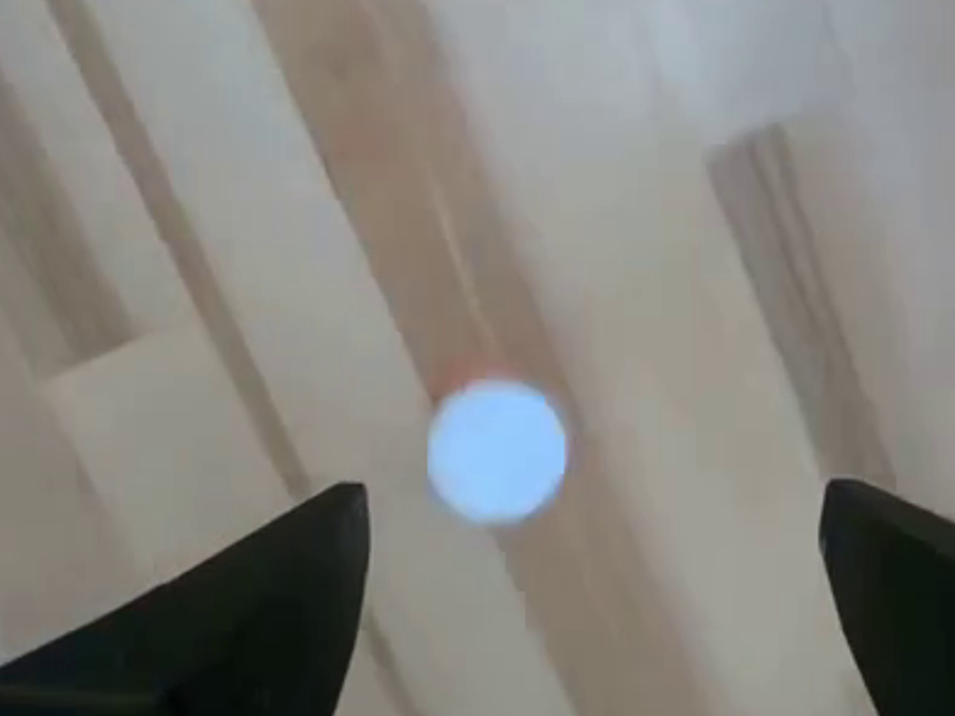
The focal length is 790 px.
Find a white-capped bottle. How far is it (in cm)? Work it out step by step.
Location: (499, 450)
Endpoints: (428, 444), (567, 444)
Size in the image = 567 - 428 = 139 px
Actual size ≈ 2.6 cm
Depth = focal length · actual size / size in the image = 790 · 2.6 / 139 = 14.8 cm
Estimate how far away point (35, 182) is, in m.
0.195
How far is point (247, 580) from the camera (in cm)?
7.7
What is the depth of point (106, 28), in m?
0.192
